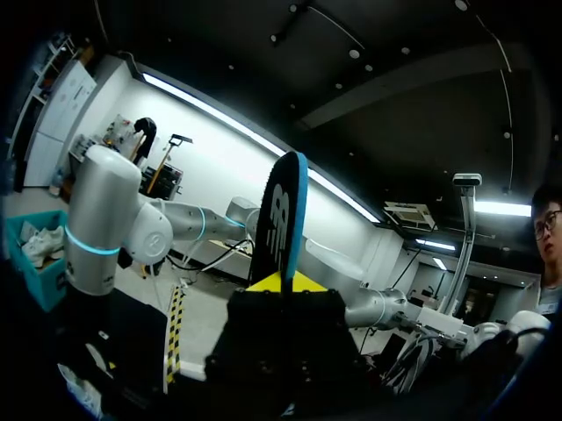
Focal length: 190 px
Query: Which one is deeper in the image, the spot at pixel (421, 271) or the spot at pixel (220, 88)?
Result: the spot at pixel (421, 271)
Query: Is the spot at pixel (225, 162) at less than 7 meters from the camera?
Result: yep
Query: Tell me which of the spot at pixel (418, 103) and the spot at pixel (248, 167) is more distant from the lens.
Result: the spot at pixel (248, 167)
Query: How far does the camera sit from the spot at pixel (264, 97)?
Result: about 2.86 meters
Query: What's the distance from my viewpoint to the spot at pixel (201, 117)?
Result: about 2.81 meters
